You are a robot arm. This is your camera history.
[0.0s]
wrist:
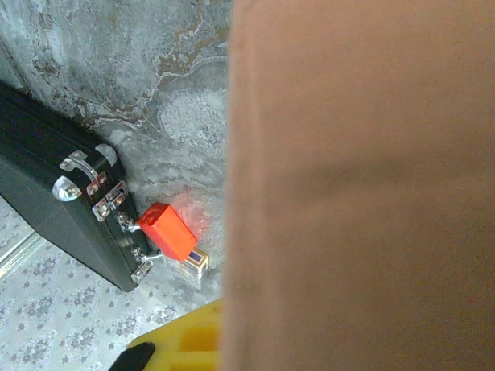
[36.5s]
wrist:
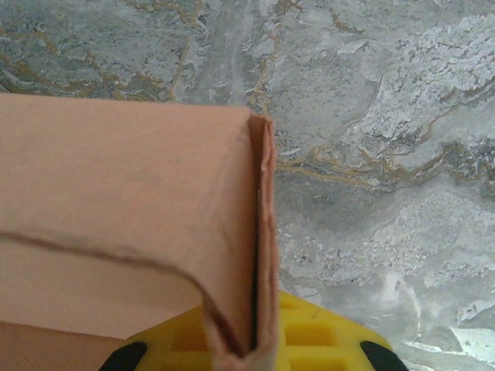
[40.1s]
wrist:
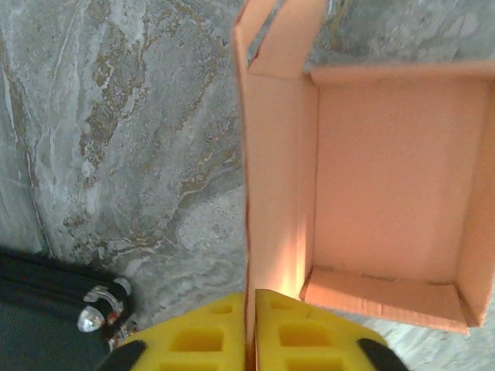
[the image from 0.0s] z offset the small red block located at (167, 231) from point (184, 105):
0.124 m
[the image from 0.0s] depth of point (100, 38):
0.196 m
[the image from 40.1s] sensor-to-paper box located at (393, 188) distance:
0.209 m
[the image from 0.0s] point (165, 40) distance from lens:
0.170 m
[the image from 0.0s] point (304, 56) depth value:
0.127 m
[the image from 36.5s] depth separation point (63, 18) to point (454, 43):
0.026 m
